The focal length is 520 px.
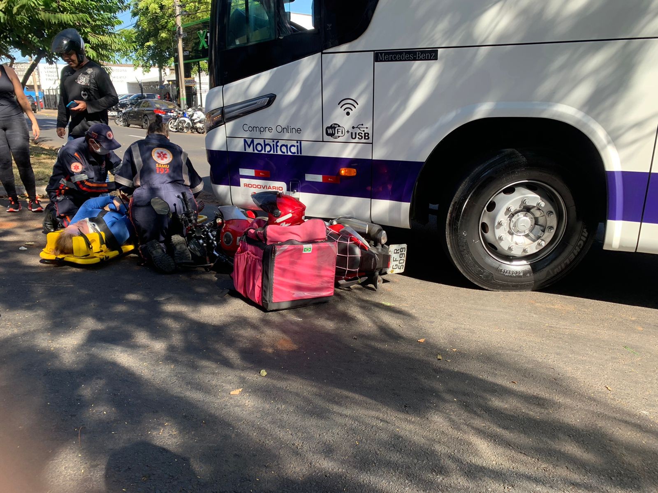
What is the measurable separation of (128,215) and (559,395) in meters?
4.13

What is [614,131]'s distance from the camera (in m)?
3.76

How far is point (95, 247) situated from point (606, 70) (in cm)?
444

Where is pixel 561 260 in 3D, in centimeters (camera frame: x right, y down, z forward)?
(190, 12, 427)

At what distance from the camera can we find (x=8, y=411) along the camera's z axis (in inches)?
104

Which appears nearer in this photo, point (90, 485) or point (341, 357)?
point (90, 485)

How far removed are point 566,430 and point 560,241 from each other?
2.08 metres

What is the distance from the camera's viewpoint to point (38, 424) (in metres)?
2.54

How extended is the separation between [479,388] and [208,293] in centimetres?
235

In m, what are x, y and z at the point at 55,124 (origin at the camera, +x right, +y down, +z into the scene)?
(-14.84, -6.61, 28.41)

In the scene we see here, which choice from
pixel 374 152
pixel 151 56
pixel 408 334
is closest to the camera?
pixel 408 334

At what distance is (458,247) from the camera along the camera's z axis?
14.4 feet

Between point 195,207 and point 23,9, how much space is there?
952cm

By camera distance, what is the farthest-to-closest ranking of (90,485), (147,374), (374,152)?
(374,152), (147,374), (90,485)

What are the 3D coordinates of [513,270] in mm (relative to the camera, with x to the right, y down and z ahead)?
(1548, 206, 4406)

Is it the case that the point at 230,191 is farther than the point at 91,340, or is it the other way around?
the point at 230,191

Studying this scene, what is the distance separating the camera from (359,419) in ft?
8.59

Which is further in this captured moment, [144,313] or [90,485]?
[144,313]

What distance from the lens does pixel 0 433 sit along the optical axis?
2.48 m

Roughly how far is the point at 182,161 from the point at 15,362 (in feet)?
8.68

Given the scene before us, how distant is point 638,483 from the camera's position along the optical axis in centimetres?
222

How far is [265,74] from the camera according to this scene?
491 cm

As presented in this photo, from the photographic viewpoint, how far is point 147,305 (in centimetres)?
405
